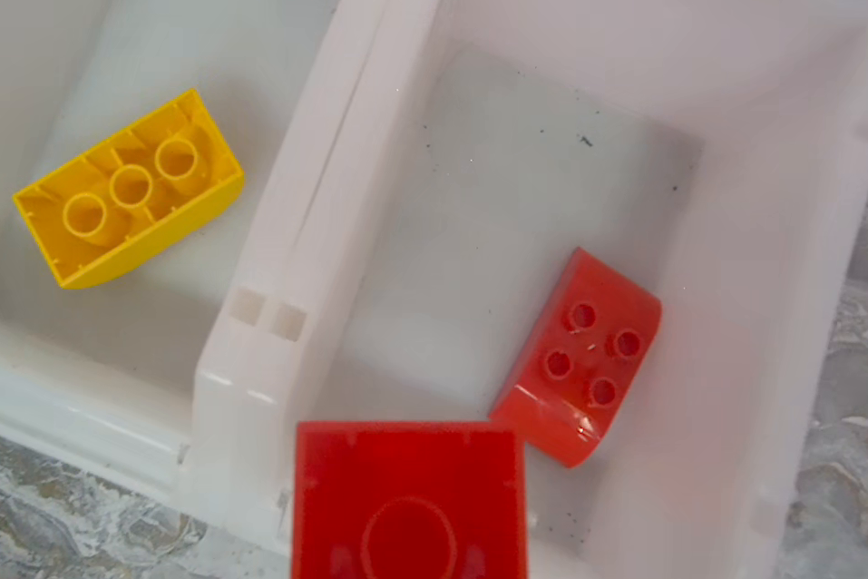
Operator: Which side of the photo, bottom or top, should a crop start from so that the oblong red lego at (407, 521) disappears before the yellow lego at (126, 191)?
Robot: Bottom.
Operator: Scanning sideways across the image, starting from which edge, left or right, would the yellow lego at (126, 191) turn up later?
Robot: Right.
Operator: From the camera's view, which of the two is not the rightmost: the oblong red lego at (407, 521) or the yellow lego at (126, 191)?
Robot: The yellow lego.
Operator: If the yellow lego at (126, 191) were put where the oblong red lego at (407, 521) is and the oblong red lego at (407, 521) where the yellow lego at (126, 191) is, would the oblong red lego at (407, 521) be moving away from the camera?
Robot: Yes.
